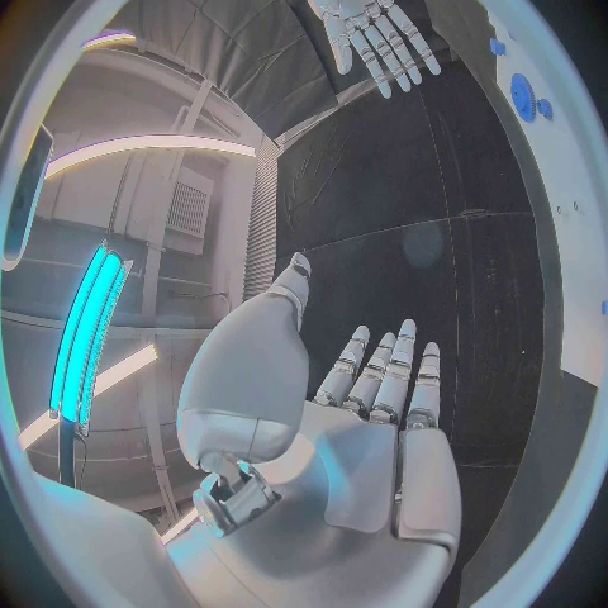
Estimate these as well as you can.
the spot at pixel [298, 157] camera range: 3.5 feet
the spot at pixel [231, 240] or the spot at pixel [332, 215] nearer camera: The spot at pixel [332, 215]
the spot at pixel [445, 283] or the spot at pixel [177, 352] farther away: The spot at pixel [177, 352]
the spot at pixel [217, 231] depth (from camera): 6.4 feet
distance camera to the spot at pixel [174, 397]: 4.9 feet
line length the spot at pixel [217, 231] to the spot at pixel [174, 397]: 5.6 feet
est. distance the spot at pixel [231, 240] to the spot at pixel [332, 215]: 4.6 feet
